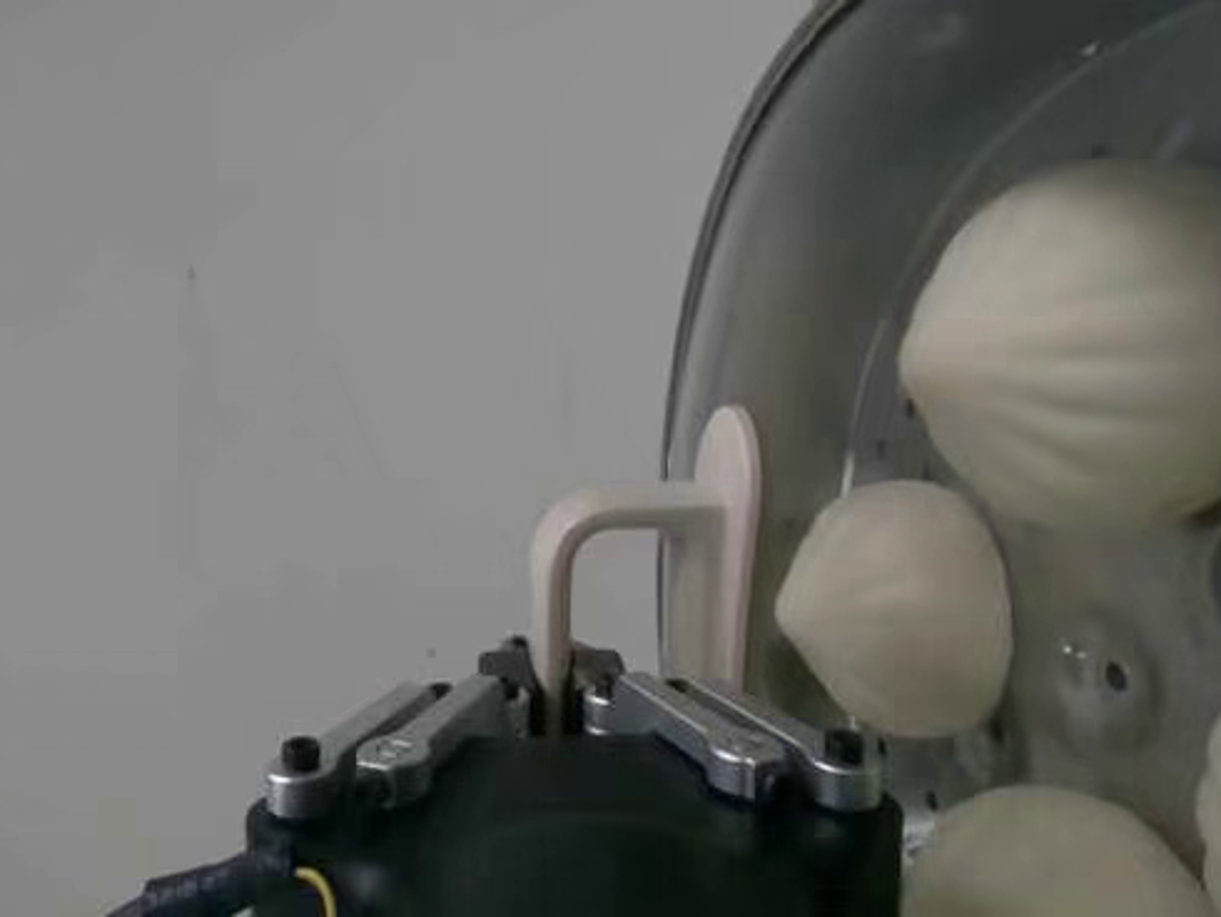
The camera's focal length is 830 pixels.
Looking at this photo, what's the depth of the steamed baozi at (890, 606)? 228 millimeters
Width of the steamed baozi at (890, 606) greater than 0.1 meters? no
